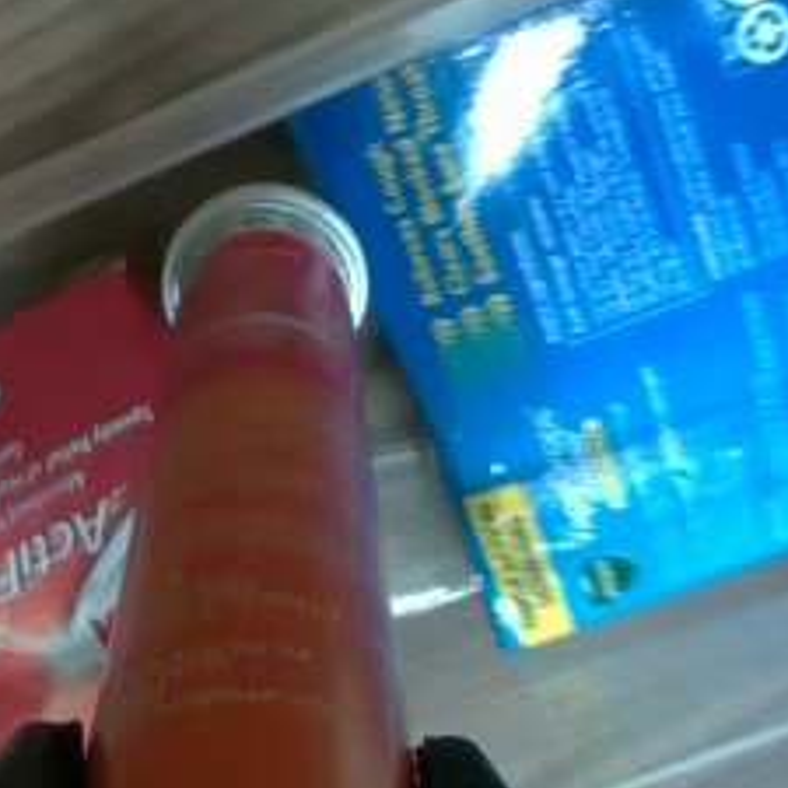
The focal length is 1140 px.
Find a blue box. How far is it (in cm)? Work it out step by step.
Location: (576, 176)
Endpoints: (533, 17), (754, 562)
Size in the image = √((754 - 533)² + (562 - 17)²) = 588 px
Physical size ≈ 10.1 cm
Distance = focal length × physical size / size in the image = 1140 × 10.1 / 588 = 19.6 cm
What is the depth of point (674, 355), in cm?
18.6
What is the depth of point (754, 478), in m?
0.193
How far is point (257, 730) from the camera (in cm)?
8.0
